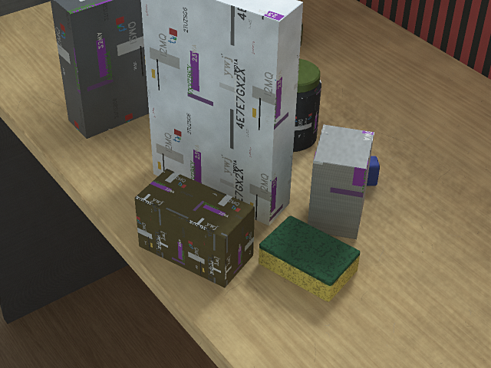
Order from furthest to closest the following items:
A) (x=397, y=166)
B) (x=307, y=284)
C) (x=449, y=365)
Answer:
(x=397, y=166) > (x=307, y=284) > (x=449, y=365)

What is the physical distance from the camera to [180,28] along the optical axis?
99.3cm

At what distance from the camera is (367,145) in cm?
104.6

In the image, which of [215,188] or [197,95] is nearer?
[197,95]

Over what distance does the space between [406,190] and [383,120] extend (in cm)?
16.2

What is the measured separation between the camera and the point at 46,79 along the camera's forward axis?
4.452ft

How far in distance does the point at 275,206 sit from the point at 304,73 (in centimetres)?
19.8

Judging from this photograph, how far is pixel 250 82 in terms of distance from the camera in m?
0.979

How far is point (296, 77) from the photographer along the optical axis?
3.284 ft

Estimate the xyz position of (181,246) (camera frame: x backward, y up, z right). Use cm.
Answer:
(-102.1, -7.6, -7.8)

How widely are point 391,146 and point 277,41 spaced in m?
0.377

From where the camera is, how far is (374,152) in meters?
1.226

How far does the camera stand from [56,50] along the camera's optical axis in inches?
55.99

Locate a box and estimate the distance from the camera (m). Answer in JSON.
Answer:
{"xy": [225, 94], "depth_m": 1.013}

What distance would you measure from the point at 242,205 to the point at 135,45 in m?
0.332

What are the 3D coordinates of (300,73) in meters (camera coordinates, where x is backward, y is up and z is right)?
(-1.166, 0.154, 0.076)

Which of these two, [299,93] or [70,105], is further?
[70,105]

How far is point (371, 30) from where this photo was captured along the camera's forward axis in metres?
1.491
